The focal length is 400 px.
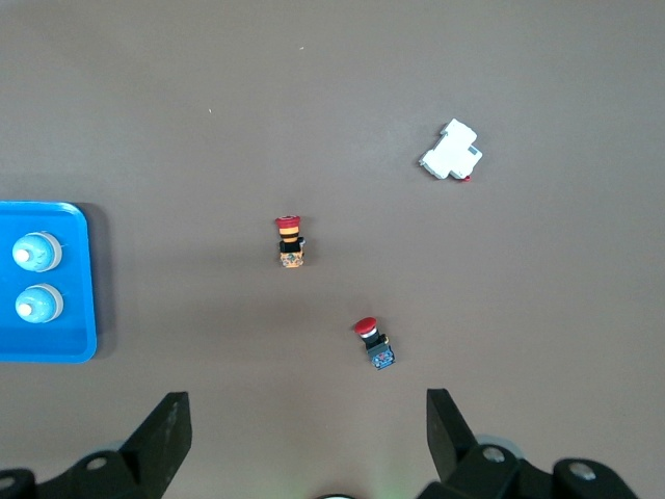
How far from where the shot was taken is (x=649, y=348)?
2.136ft

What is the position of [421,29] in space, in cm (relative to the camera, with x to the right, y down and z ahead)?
(12.7, -32.4, 58.5)

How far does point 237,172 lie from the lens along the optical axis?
62.6cm

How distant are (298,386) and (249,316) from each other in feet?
0.478

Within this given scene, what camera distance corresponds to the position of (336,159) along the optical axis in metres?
0.619

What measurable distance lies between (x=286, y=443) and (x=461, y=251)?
446mm

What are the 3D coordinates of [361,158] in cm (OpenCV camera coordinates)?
(4.0, -14.2, 61.7)

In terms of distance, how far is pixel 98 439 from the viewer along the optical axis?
71.2 centimetres

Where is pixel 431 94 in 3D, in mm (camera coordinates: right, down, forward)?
(145, -235, 599)

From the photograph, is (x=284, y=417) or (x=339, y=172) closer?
(x=339, y=172)

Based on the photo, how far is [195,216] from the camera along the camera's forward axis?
0.639 m

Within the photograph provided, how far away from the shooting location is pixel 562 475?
9.5cm

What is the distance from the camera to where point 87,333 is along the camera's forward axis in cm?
64.4

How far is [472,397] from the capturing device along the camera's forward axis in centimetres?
67.5

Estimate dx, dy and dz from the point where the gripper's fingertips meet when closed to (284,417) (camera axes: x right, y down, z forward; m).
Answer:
(-0.076, 0.227, 0.528)

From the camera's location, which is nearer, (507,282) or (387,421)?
(507,282)

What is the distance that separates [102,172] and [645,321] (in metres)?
0.904

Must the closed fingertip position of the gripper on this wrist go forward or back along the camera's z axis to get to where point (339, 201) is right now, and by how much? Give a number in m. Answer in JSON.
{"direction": "forward", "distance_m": 0.465}

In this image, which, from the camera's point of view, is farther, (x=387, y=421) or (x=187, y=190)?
(x=387, y=421)

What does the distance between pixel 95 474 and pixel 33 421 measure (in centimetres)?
81.4

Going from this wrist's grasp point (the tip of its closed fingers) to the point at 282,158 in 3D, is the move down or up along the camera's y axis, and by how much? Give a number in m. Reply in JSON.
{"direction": "up", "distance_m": 0.203}

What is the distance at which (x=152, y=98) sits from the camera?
61.1 centimetres

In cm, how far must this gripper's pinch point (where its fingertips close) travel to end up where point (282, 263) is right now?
49.1

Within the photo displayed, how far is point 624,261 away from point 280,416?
2.028 ft

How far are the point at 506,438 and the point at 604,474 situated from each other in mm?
691
